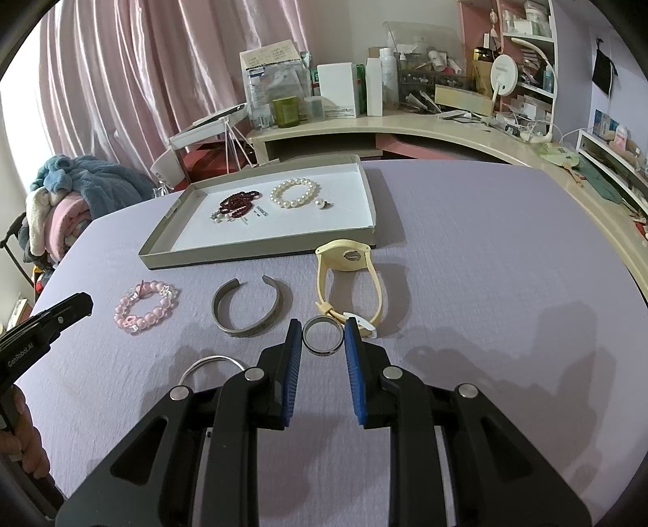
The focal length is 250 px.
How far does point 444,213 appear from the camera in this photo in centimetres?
28.0

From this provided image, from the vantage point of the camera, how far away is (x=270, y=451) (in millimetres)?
131

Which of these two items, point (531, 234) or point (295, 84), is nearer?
point (531, 234)

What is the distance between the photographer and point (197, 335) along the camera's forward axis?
0.204 metres

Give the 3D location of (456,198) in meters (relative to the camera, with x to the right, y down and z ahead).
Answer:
(0.183, -0.090, 0.301)

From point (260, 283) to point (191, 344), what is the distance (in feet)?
0.299

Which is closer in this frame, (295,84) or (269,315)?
(269,315)

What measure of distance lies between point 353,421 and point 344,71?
806mm

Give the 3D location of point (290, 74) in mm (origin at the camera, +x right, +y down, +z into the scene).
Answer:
(-101, -582, 607)

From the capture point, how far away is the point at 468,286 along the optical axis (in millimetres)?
202

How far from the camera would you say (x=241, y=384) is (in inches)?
2.81

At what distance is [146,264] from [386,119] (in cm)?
72.2

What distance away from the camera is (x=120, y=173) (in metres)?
0.877

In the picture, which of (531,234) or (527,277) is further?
(531,234)

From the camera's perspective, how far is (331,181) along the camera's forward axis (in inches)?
14.28

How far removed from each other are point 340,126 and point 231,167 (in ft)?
1.140

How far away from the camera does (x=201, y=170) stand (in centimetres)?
70.1
